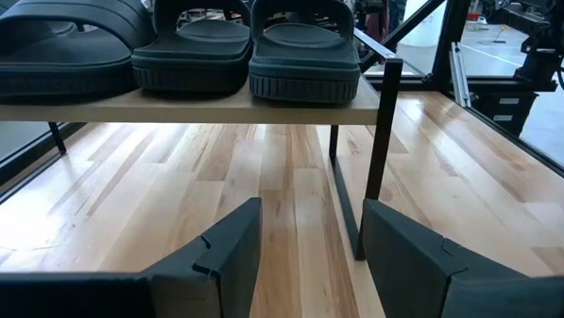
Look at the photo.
the surface at (174, 6) camera range: 31 centimetres.
the surface at (33, 64) observed depth: 20 centimetres.
line length the surface at (33, 64) to the surface at (174, 6): 15 centimetres.
depth at the surface at (494, 247): 29 centimetres.
depth reading for the surface at (152, 59): 20 centimetres.
